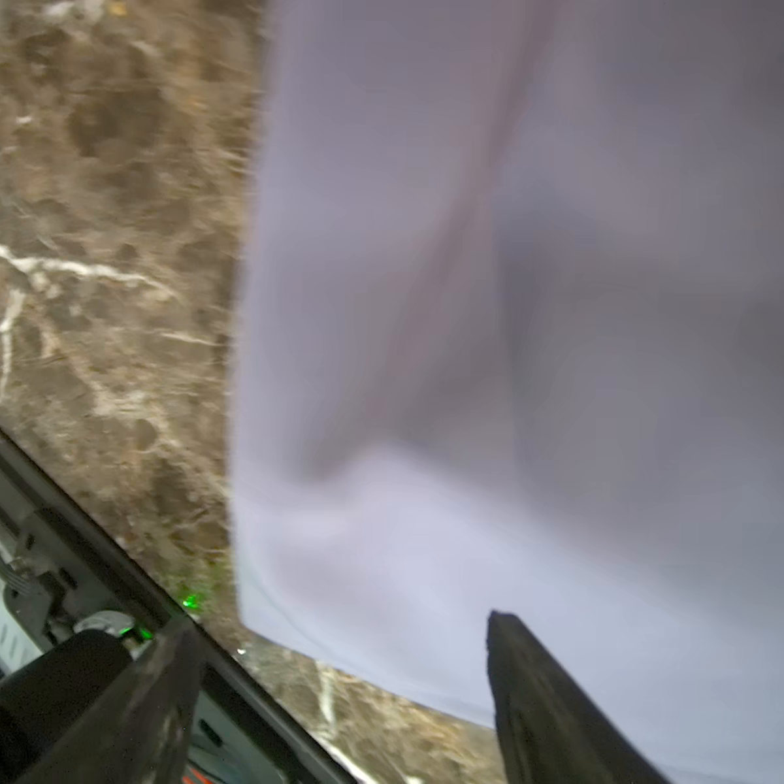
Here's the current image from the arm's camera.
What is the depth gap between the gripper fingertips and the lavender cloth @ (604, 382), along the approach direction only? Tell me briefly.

Approximately 6.8 cm.

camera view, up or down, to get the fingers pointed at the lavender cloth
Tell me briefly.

Direction: up.

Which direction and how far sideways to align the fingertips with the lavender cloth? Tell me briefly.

It's 8.5 cm to the right.

